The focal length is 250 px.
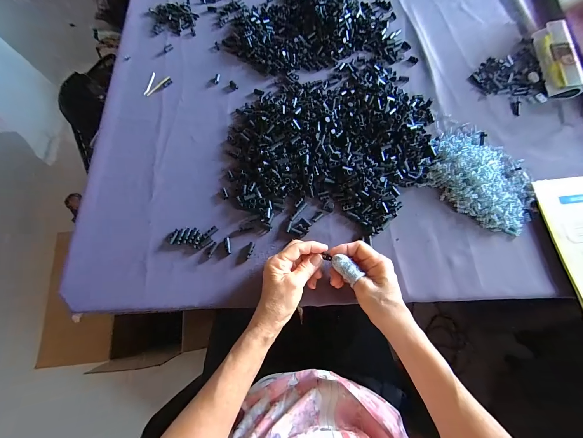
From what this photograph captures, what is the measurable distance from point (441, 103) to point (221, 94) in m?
0.411

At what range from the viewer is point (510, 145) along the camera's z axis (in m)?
0.431

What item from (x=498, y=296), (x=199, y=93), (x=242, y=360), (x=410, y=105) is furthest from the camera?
(x=199, y=93)

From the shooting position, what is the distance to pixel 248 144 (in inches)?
17.05

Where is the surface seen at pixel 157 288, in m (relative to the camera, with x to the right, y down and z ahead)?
(-0.196, 0.102, 0.368)

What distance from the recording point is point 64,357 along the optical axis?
97.7 centimetres

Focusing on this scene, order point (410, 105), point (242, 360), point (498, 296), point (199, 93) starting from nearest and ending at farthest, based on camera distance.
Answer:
point (242, 360) → point (498, 296) → point (410, 105) → point (199, 93)

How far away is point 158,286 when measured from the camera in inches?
14.52

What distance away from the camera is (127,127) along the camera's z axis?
0.457 metres

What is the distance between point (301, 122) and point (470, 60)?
1.244 ft

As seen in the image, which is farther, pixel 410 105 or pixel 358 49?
pixel 358 49

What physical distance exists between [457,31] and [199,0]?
0.568m

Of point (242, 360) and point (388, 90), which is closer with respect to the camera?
point (242, 360)

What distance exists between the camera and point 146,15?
551 mm

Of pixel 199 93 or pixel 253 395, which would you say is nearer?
pixel 253 395

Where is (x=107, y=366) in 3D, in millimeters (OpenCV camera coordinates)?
(-476, 381, 648)

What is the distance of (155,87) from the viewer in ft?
1.610

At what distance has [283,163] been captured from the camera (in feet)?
1.313

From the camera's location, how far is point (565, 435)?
50.3cm

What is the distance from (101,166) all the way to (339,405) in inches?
20.41

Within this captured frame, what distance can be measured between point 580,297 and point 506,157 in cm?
22.6

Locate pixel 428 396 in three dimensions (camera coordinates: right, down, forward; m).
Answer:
(0.159, 0.207, 0.293)

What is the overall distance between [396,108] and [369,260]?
277 mm
